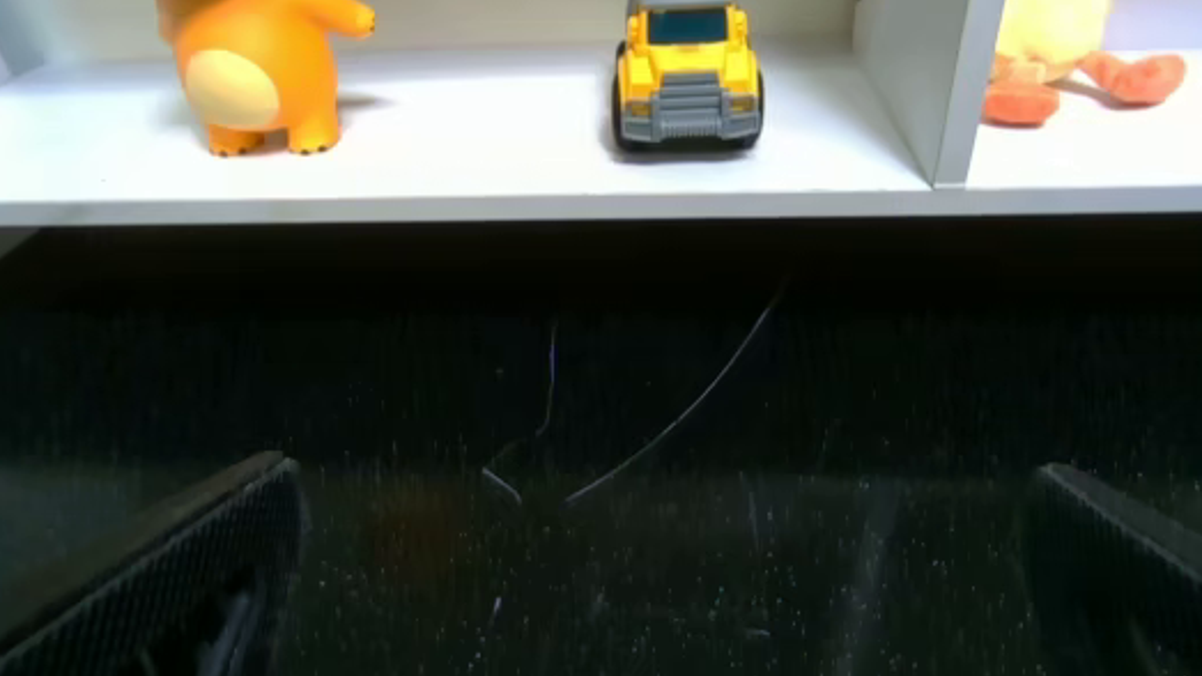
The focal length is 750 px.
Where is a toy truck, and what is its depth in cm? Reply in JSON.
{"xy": [690, 83], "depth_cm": 28.9}
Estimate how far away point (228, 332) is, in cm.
38.6
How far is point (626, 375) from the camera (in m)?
0.343
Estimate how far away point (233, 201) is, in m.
0.310
